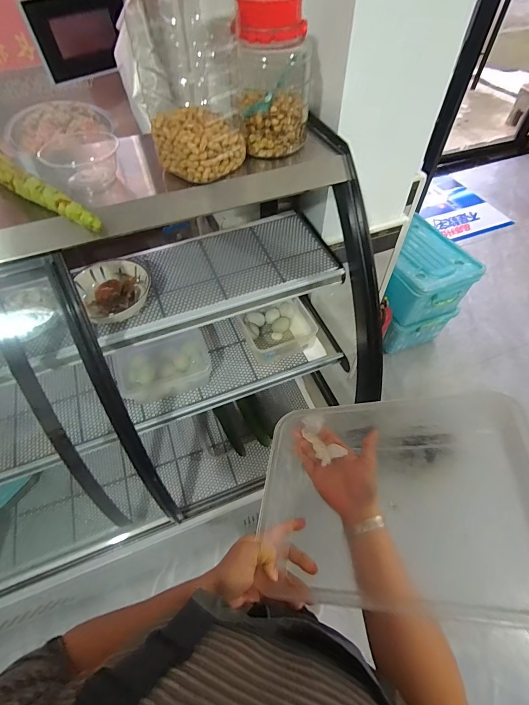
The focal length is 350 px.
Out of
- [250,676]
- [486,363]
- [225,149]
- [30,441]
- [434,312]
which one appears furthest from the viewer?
[486,363]

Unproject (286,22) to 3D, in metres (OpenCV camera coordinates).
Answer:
(0.037, -0.554, 0.591)

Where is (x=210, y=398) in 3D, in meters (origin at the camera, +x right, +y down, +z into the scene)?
(-0.148, 0.127, 0.975)

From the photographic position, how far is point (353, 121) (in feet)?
2.621

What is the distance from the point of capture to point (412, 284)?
5.088 feet

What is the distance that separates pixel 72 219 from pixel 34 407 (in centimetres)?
37.9

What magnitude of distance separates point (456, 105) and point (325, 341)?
1422 millimetres

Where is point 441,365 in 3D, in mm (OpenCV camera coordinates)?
(1004, 74, 1993)

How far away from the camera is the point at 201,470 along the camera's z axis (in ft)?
3.675

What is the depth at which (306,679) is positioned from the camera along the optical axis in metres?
0.298

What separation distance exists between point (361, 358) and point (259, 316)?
337 millimetres

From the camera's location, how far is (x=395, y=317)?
1.679 meters

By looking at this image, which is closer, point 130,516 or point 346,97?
point 346,97

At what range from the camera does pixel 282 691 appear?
286 mm

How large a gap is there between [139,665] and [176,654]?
3.0 cm

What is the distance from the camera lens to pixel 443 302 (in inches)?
63.48

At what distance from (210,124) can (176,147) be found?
8.0 cm

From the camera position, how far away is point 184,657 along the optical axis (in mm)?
280

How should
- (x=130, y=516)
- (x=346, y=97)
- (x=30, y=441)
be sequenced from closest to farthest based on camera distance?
(x=346, y=97) → (x=30, y=441) → (x=130, y=516)

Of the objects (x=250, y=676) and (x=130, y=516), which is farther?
(x=130, y=516)

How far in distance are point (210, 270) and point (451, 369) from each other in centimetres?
164.9

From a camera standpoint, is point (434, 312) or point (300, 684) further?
point (434, 312)

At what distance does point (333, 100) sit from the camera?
75.8 cm
